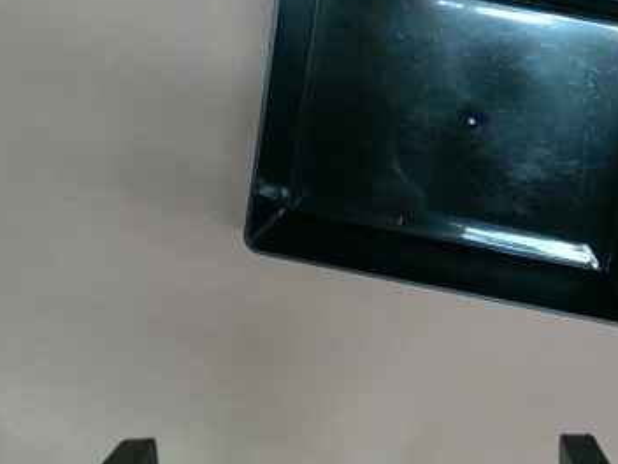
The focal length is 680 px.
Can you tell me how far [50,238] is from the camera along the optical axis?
0.71 meters

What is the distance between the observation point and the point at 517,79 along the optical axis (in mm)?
563

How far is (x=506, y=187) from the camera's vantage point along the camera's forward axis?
0.59m

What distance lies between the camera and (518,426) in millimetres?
653

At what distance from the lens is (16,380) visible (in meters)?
0.76

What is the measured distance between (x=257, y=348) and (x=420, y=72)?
313 mm

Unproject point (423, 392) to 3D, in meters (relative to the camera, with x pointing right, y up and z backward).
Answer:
(0.113, -0.157, -0.665)

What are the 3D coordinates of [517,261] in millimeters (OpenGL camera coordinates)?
(185, -26, -588)

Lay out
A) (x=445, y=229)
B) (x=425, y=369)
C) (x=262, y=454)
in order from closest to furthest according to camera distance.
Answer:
(x=445, y=229), (x=425, y=369), (x=262, y=454)

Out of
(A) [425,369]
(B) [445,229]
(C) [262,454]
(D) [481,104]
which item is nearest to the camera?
(D) [481,104]

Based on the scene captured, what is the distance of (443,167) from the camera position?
600 mm

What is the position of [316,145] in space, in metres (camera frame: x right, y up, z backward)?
(0.008, 0.079, -0.620)

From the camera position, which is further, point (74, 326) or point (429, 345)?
point (74, 326)

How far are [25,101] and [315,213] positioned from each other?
29.1 centimetres

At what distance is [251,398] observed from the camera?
2.324 feet

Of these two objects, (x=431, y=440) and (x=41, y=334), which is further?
(x=41, y=334)

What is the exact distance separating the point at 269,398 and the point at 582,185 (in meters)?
0.37

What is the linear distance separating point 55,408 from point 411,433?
14.80 inches

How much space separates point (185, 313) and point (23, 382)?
0.20 metres

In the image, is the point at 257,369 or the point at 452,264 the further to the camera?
the point at 257,369

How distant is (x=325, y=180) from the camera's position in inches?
24.71

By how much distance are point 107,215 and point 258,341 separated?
190 mm

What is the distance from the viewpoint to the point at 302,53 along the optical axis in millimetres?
582
